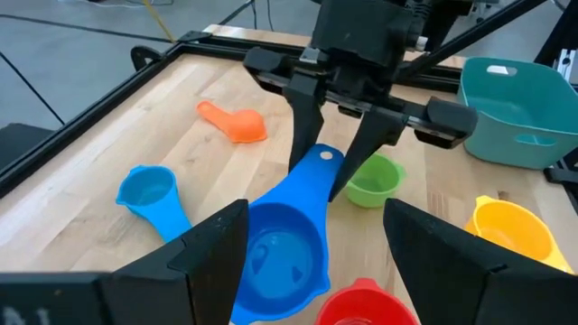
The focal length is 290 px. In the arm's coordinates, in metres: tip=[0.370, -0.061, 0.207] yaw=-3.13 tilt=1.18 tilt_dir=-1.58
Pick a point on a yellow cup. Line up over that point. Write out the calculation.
Yellow cup: at (502, 222)
Spot straight below the gripper: below the image
Offset right in the image ≈ 0.237 m
Offset up in the image ≈ 0.132 m
Image right, in the arm's axes = (cos(yaw), sin(yaw)) = (cos(-3.13), sin(-3.13)) = (-1.000, -0.012)
Image up, in the arm's axes = (-sin(yaw), cos(yaw)) = (0.012, -1.000)
Move = offset right · image right + offset up · image up = 0.237 · (-1.000, -0.012) + 0.132 · (0.012, -1.000) = (-0.235, -0.135) m
New position = tip + move = (0.370, -0.061) + (-0.235, -0.135) = (0.135, -0.196) m
Length of the move = √((-0.235)² + (-0.135)²) = 0.271 m
Lined up already (within 0.02 m)? 0.271 ≥ 0.02, so no
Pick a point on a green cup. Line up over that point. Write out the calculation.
Green cup: at (374, 183)
Spot straight below the gripper: below the image
Offset right in the image ≈ 0.108 m
Offset up in the image ≈ 0.207 m
Image right, in the arm's axes = (cos(yaw), sin(yaw)) = (cos(-3.13), sin(-3.13)) = (-1.000, -0.012)
Image up, in the arm's axes = (-sin(yaw), cos(yaw)) = (0.012, -1.000)
Move = offset right · image right + offset up · image up = 0.108 · (-1.000, -0.012) + 0.207 · (0.012, -1.000) = (-0.106, -0.208) m
New position = tip + move = (0.370, -0.061) + (-0.106, -0.208) = (0.264, -0.269) m
Length of the move = √((-0.106)² + (-0.208)²) = 0.233 m
Lined up already (within 0.02 m)? 0.233 ≥ 0.02, so no
